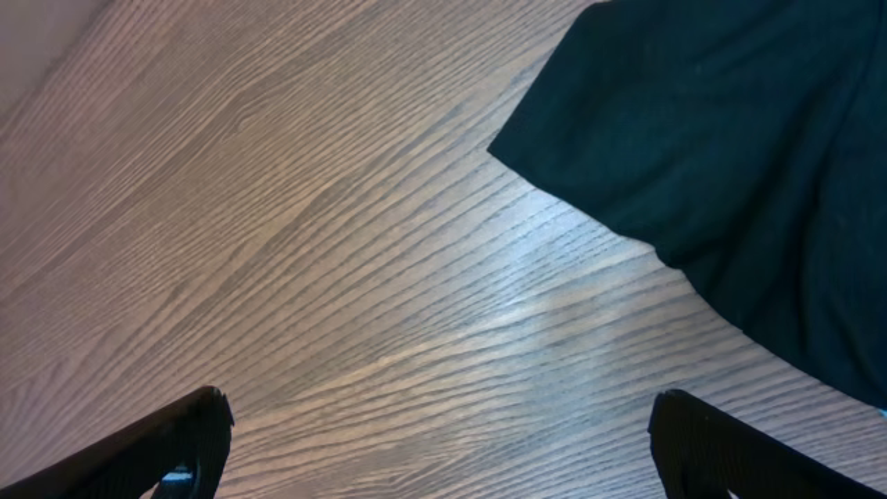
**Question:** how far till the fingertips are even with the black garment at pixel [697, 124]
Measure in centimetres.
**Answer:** Approx. 14.5 centimetres

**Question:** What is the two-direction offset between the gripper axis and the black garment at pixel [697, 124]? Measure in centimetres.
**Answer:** 12.1 centimetres right, 3.7 centimetres up

